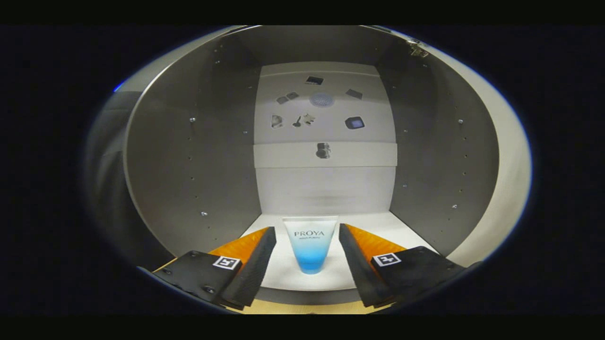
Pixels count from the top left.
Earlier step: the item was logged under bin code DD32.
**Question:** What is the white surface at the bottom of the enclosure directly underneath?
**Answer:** The white surface is under an upright tube.

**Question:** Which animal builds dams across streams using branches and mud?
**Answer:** The beaver

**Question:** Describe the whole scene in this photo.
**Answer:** A wide-angle view looks into a grey-walled enclosure with a pale back panel that has several dark shapes on it. A white and blue tube stands between two black and orange gripper fingers, each with a square black and white marker.

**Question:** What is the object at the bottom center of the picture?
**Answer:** A white and blue PROYA tube

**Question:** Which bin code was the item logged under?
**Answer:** DD32

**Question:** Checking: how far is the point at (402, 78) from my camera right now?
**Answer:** 25.6 cm.

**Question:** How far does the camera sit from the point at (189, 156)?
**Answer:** 16.4 cm.

